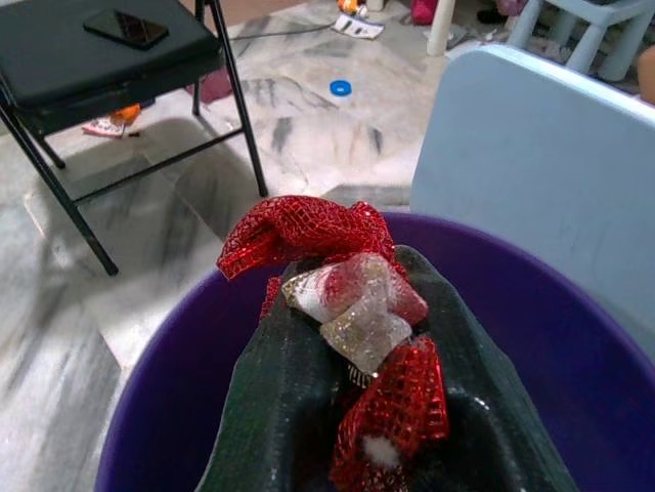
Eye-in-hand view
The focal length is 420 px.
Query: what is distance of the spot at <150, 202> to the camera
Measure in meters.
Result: about 1.087 metres
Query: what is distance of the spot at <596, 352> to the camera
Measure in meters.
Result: about 0.236 metres
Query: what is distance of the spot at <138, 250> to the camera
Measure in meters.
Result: about 0.997 metres
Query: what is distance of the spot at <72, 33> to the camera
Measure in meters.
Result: about 0.843 metres
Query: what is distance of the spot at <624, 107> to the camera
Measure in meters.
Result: about 0.268 metres
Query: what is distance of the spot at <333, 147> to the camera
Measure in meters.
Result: about 1.222 metres
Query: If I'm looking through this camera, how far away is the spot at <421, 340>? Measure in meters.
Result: about 0.062 metres
